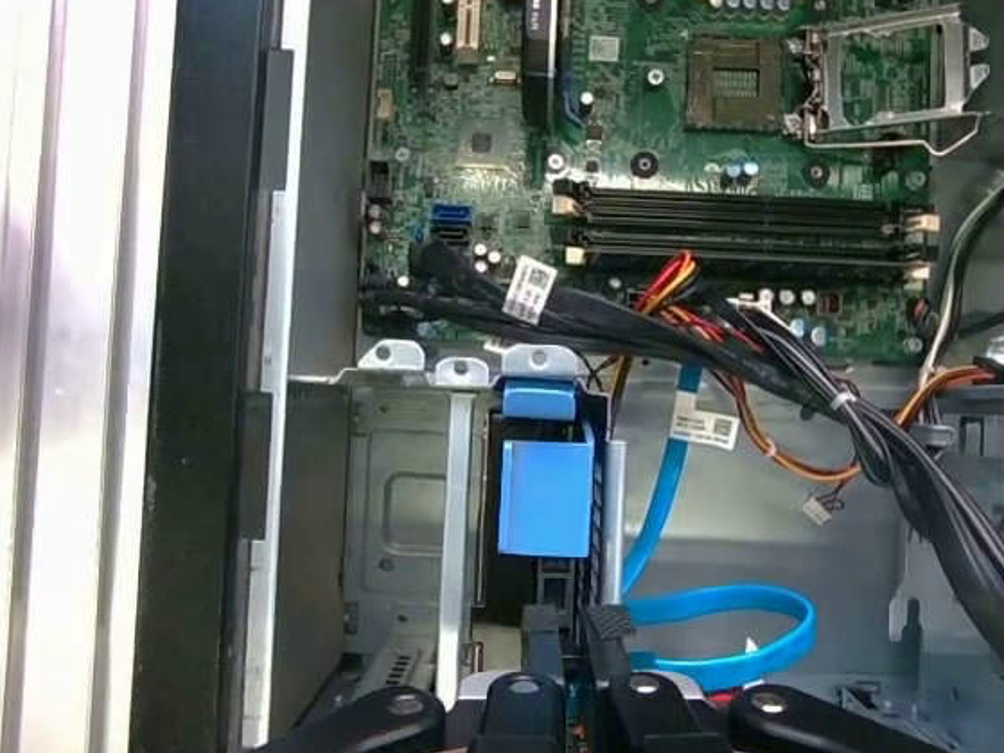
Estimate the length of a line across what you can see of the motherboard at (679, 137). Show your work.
True span ≈ 23.6 cm
Opposite edges: (370, 130), (930, 144)
Apparent span = √((930 - 370)² + (144 - 130)²) = 560 px
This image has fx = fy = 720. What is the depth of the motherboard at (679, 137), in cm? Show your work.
Distance = focal length · true span / apparent span = 720 · 23.6 / 560 = 30.3 cm
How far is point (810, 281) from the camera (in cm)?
30.2
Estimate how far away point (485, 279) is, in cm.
24.6
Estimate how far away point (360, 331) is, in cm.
30.6
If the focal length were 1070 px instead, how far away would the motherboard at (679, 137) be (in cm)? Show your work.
Distance = focal length · true span / apparent span = 1070 · 23.6 / 560 = 45.1 cm
